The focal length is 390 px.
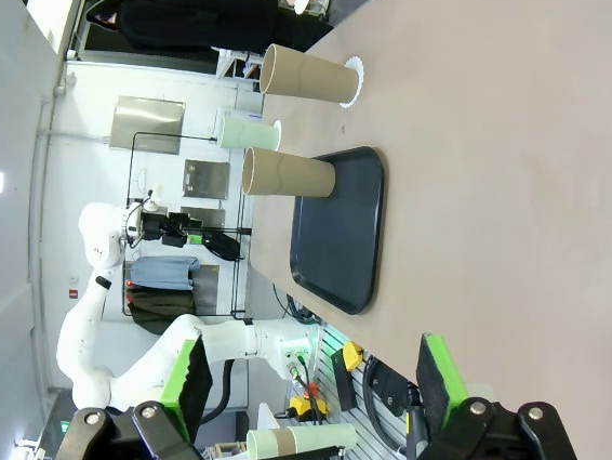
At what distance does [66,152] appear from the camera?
3759mm

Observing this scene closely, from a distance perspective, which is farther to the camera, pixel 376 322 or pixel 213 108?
pixel 213 108

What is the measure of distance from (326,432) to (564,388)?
66.3 centimetres

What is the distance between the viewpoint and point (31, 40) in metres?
2.654

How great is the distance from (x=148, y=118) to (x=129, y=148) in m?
0.405

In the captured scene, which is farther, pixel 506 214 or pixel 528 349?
pixel 506 214

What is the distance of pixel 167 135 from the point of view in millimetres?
4152

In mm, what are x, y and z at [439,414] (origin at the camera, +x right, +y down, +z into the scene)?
(41, 56, 107)

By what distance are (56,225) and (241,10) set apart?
3144mm

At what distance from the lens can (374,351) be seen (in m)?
0.554

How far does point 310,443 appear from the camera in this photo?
78.4 cm

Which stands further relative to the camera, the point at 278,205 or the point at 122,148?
the point at 122,148

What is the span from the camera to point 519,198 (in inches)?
13.39

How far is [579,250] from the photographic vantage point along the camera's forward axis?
27.5 centimetres

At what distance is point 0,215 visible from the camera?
2.630 m

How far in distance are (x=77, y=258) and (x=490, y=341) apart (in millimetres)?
4425

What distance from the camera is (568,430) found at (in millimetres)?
254

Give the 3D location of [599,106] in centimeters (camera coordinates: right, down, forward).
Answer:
(24.7, -10.6, 25.4)

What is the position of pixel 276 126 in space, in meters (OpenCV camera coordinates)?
(-0.084, -0.293, 1.081)

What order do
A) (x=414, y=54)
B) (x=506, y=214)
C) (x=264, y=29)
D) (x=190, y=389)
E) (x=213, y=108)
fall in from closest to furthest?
(x=190, y=389)
(x=506, y=214)
(x=414, y=54)
(x=264, y=29)
(x=213, y=108)

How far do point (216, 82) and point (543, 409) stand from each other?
15.527 ft

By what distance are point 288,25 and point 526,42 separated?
2.332m

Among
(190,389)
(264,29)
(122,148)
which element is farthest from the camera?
(122,148)
